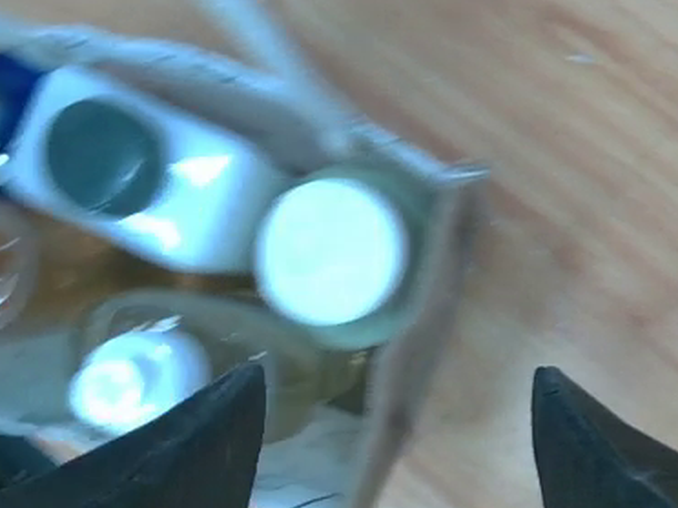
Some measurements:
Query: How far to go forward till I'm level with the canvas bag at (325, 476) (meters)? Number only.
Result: 0.037
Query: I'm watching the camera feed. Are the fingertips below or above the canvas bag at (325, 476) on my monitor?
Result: above
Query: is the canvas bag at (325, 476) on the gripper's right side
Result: no
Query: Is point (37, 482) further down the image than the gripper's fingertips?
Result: yes
